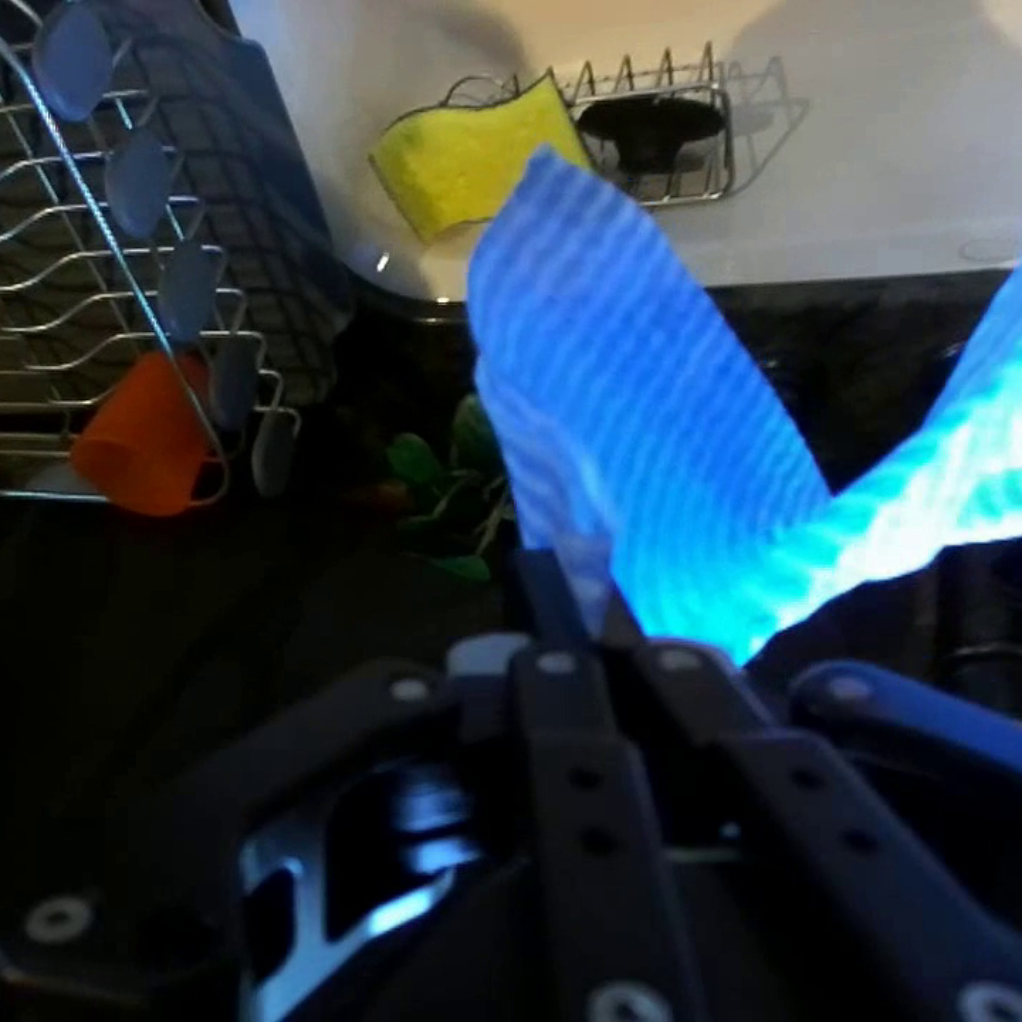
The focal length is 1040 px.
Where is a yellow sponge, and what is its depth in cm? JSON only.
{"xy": [452, 151], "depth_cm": 60.9}
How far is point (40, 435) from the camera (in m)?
0.754
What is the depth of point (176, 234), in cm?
58.7
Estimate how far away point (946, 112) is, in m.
0.579
